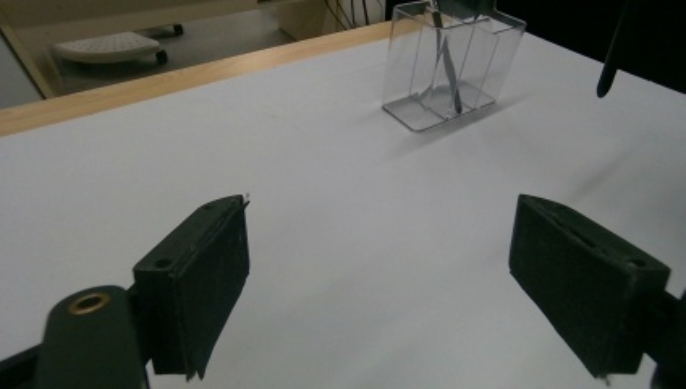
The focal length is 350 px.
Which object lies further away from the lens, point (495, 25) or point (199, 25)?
point (199, 25)
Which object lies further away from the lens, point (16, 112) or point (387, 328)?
point (16, 112)
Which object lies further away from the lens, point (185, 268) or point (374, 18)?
point (374, 18)
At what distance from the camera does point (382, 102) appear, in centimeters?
37.1 centimetres
